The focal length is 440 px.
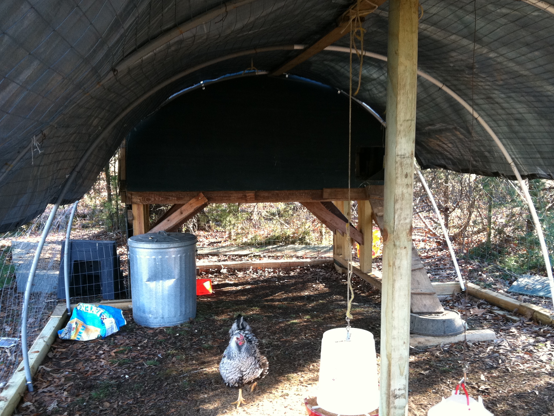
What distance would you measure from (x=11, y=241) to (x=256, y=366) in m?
5.62

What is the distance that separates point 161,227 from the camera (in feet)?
17.7

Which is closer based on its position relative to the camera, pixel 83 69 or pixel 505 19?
pixel 83 69

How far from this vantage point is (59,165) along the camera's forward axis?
2714mm

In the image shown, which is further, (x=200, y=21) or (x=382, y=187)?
(x=382, y=187)

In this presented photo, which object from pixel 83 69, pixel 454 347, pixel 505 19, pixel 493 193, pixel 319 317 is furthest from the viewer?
pixel 493 193

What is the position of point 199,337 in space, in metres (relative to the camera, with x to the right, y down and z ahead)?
(-0.79, 1.32, 4.42)

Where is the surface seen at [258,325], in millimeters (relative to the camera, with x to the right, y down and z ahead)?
(-202, 1298, 4772)

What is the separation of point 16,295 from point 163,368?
3.06 m

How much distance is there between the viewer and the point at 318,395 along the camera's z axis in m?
2.03

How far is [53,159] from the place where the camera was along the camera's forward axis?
2.50 m

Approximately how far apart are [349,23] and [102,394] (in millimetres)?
3220

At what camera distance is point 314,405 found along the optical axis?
2.10m

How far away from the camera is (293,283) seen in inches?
260

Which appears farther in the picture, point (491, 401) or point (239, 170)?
point (239, 170)

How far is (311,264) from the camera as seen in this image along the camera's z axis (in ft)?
24.8

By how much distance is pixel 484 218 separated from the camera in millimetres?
7388

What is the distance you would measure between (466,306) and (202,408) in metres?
3.50

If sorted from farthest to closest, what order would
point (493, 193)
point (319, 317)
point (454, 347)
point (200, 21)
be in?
point (493, 193) > point (319, 317) > point (454, 347) > point (200, 21)

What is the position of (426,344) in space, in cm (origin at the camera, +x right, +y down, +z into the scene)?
(140, 127, 403)

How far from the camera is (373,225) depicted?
27.9ft

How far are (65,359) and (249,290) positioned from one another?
109 inches

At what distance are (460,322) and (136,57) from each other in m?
3.74
